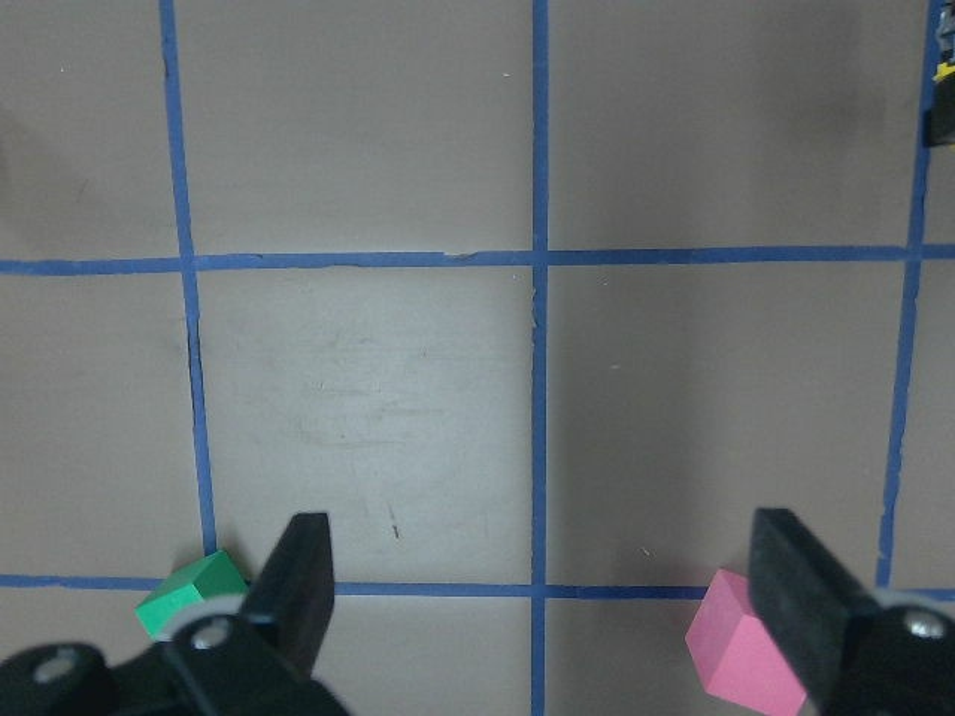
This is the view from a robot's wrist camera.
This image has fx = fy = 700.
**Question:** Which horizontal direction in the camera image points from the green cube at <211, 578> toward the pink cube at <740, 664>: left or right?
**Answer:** Right

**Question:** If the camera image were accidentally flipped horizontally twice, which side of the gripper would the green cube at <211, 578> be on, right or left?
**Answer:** Left

